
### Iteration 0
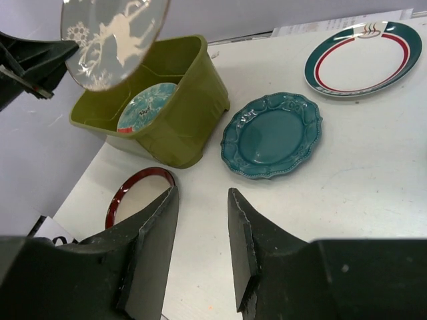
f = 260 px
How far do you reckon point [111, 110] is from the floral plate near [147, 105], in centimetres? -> Approximately 11.4 centimetres
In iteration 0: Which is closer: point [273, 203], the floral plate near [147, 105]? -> Point [273, 203]

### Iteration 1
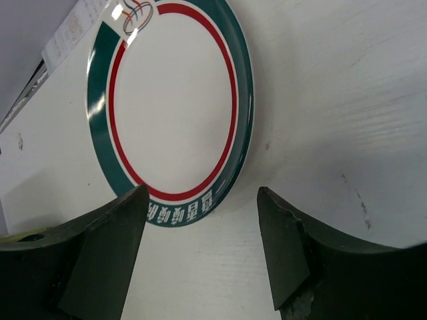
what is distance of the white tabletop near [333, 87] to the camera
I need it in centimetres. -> Approximately 14.3 centimetres
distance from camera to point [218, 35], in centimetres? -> Approximately 17.2 centimetres
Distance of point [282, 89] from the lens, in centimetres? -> Approximately 16.2 centimetres
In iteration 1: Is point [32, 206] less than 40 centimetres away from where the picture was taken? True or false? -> False
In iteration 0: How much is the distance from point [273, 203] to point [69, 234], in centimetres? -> Approximately 56.4 centimetres
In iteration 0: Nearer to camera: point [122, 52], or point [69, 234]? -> Point [122, 52]
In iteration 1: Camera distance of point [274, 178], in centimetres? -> Approximately 17.3 centimetres
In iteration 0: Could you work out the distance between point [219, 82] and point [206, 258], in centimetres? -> Approximately 36.4 centimetres
